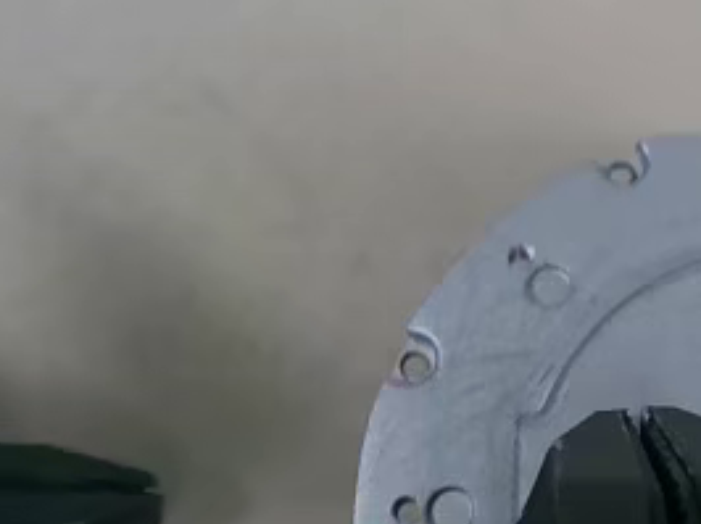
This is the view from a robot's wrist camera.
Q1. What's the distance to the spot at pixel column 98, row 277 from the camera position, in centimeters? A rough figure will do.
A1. 22 centimeters

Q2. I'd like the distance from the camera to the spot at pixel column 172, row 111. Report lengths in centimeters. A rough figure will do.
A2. 25 centimeters

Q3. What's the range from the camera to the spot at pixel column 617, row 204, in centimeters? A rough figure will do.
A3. 11 centimeters

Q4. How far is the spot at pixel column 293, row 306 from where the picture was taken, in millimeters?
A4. 202 millimeters

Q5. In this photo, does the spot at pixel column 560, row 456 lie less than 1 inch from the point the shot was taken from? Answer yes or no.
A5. no

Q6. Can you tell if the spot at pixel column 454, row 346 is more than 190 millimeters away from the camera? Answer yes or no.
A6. no

